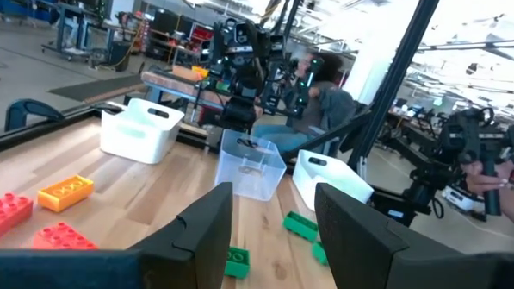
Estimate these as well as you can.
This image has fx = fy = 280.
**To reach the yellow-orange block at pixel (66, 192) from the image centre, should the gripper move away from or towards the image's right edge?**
Away from.

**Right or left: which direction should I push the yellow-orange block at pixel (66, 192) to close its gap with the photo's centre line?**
Right.

